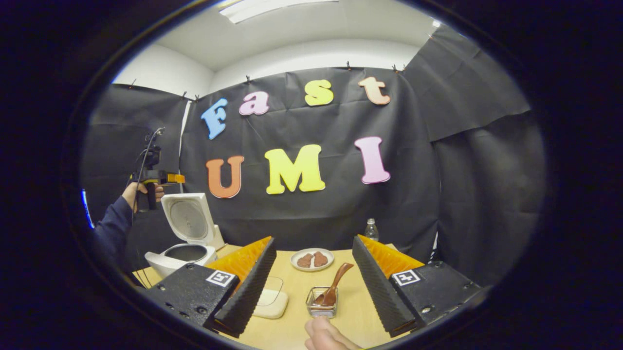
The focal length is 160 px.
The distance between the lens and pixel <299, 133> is ninety centimetres.
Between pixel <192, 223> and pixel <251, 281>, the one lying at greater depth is pixel <192, 223>.
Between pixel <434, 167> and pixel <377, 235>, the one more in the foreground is pixel <377, 235>.
